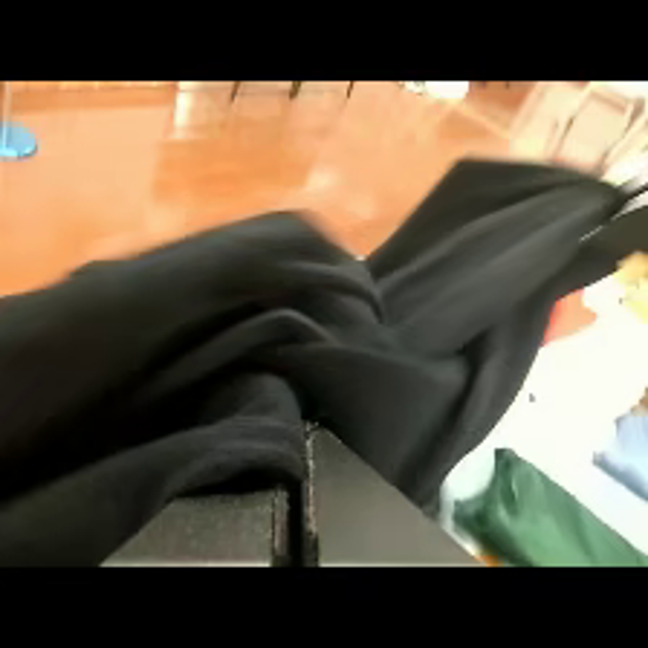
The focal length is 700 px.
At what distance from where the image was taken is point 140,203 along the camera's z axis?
111.0 cm

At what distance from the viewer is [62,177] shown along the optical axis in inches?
42.97

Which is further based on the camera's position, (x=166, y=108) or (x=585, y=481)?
(x=166, y=108)

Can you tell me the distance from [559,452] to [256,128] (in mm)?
907

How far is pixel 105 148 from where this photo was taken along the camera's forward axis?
47.34 inches

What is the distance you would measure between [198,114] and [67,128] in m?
0.311

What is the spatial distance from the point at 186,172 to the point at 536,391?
0.706 metres

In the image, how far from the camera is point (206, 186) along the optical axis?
4.017 feet

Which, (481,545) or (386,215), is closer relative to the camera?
(481,545)

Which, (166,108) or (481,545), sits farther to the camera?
(166,108)

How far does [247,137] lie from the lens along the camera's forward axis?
1.436 meters

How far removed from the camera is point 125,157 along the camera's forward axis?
1204 millimetres

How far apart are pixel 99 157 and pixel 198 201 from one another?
0.181 metres

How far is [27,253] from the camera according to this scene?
0.929 m

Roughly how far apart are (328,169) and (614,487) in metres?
0.828

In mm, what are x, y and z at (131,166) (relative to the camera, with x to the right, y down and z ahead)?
(-292, -290, 1189)

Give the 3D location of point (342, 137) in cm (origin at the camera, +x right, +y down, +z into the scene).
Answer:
(9.4, -45.8, 160.7)

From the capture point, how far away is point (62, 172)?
1102 millimetres

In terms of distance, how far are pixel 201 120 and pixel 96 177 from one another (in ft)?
1.215

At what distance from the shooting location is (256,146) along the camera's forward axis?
4.644ft

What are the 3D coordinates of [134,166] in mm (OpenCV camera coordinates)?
(-287, -290, 1192)
